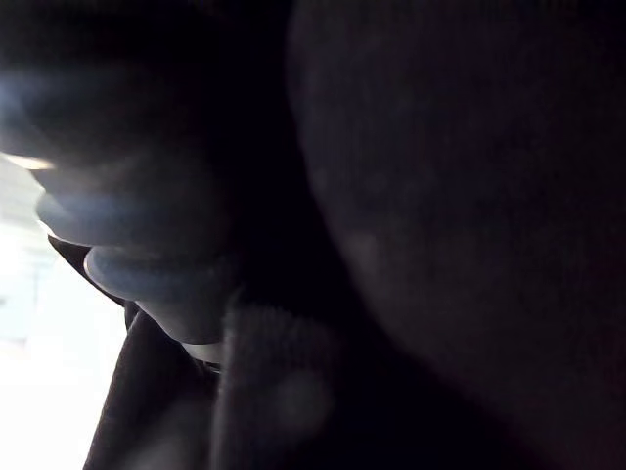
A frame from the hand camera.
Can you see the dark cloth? Yes.
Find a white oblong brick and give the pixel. I don't see a white oblong brick.
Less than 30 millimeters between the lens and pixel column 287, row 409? No.
